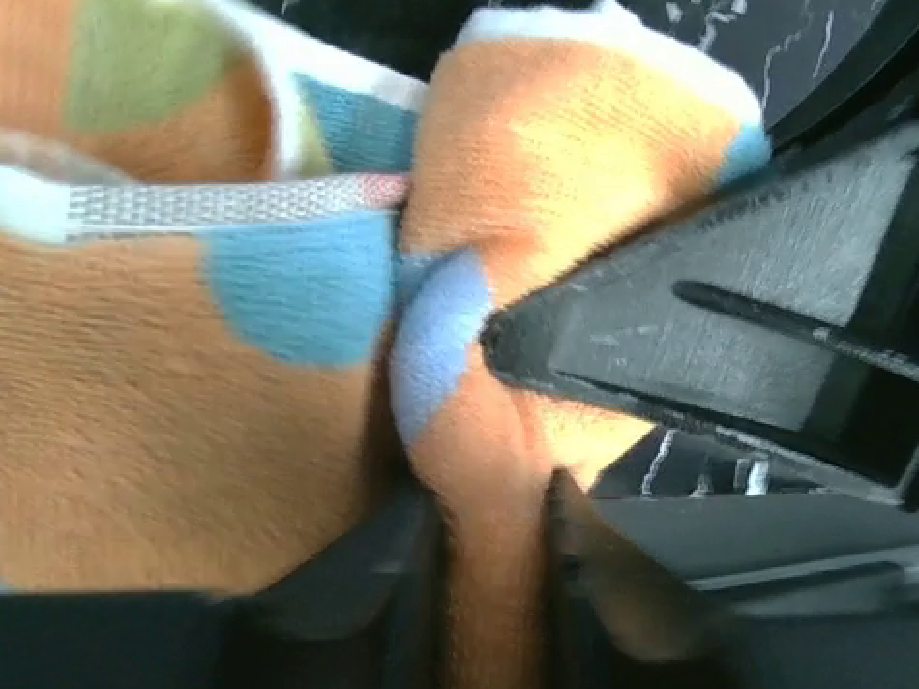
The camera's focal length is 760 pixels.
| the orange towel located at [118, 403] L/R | Left |
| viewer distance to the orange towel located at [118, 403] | 10.2 cm |
